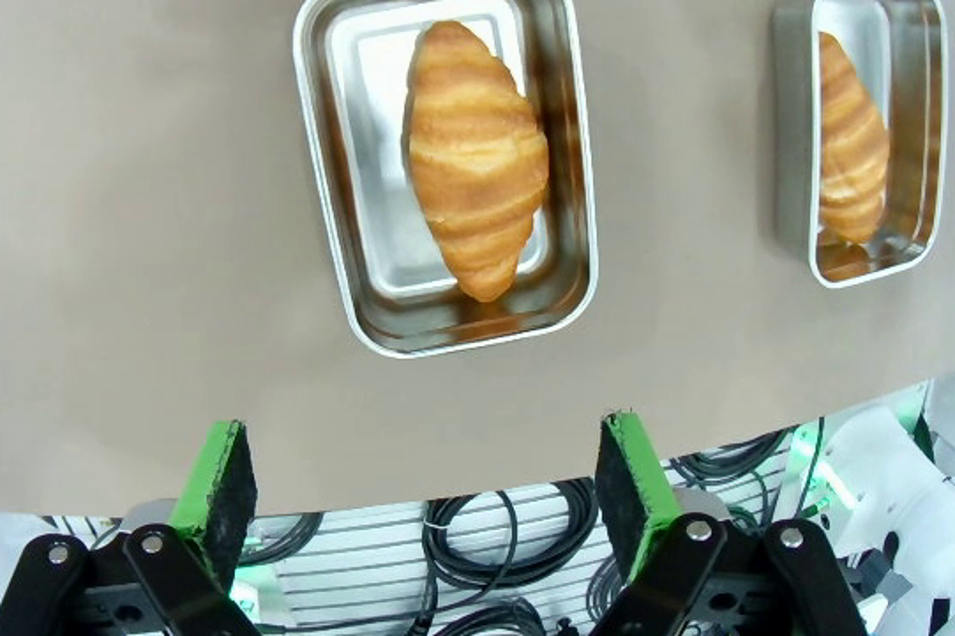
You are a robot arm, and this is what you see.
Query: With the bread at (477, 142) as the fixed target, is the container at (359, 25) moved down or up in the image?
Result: down
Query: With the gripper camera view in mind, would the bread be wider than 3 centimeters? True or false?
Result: true
